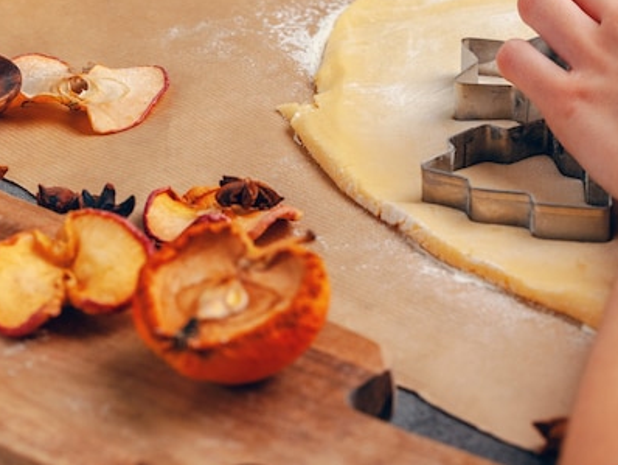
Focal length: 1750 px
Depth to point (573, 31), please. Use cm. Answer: 71.1
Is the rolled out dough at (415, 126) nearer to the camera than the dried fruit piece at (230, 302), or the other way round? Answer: dried fruit piece
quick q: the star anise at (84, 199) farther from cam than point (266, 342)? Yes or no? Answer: yes
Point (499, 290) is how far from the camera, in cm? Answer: 67.2
